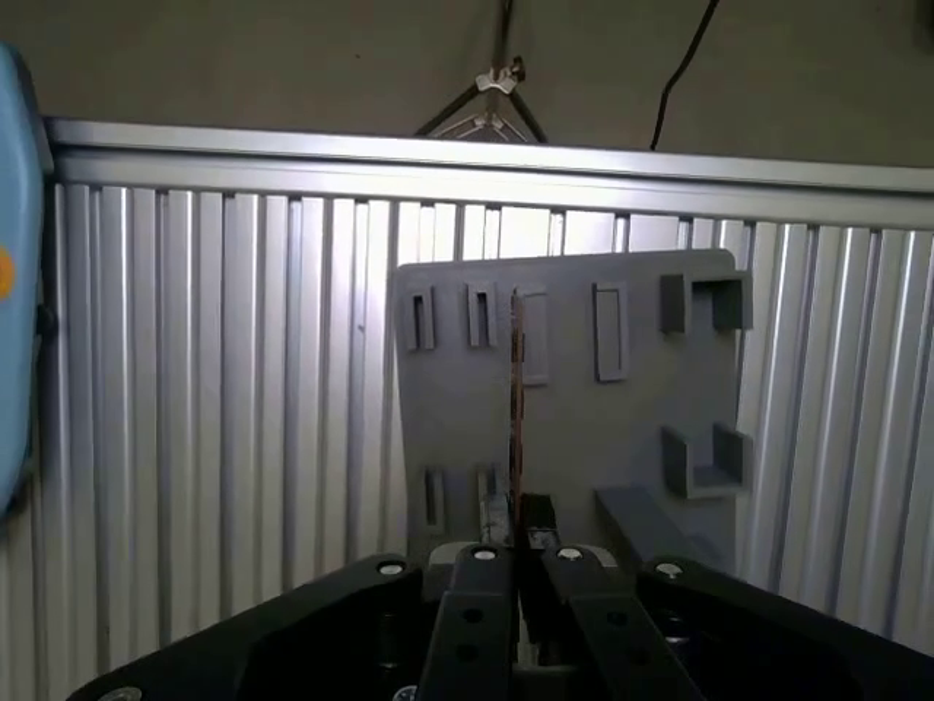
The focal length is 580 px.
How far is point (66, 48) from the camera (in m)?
1.058
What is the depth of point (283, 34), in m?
1.055
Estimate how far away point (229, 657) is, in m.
0.085
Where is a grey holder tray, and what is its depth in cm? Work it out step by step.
Location: (631, 335)
Edge pixels: (402, 411), (734, 411)
Apparent span = 734 - 402 = 332 px
Actual span ≈ 20.6 cm
Distance = focal length × actual span / apparent span = 580 × 20.6 / 332 = 36.0 cm
